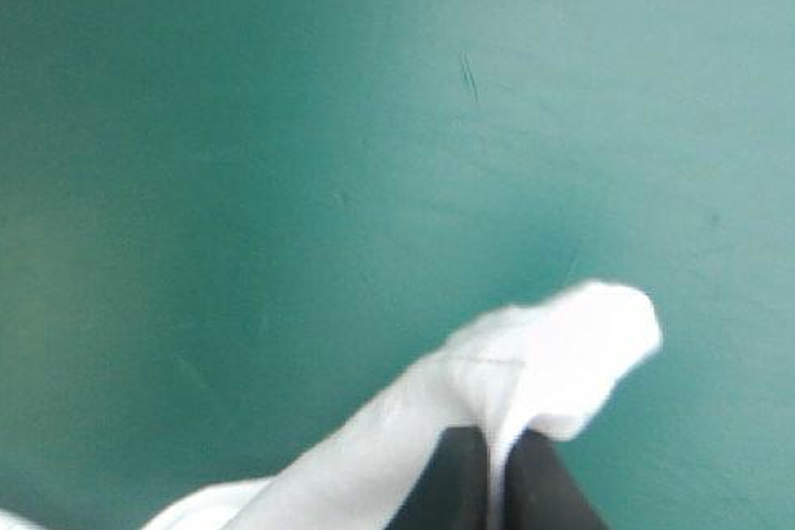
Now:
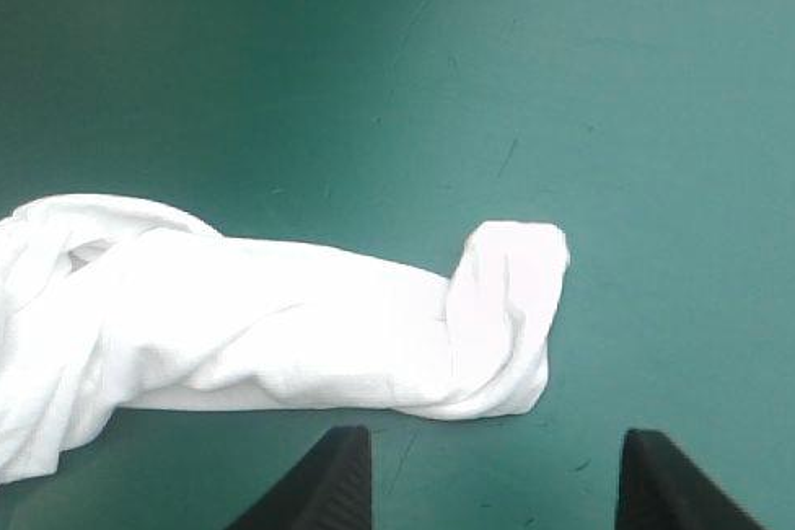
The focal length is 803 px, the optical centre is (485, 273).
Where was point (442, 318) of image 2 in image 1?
out of view
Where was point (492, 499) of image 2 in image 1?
out of view
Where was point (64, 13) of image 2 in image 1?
out of view
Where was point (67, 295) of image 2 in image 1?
out of view
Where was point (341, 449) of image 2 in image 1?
on the gripper
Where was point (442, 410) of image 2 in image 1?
out of view
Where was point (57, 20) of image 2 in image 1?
out of view
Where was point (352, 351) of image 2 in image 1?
out of view
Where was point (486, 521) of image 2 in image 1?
out of view
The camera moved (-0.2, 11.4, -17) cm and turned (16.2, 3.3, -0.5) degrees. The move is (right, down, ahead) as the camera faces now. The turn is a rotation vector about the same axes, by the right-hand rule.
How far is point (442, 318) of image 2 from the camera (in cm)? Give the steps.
In image 1: out of view, so can't triangulate
Estimated depth ≈ 35.6 cm
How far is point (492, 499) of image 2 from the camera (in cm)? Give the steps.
In image 1: out of view, so can't triangulate
Estimated depth ≈ 34.2 cm
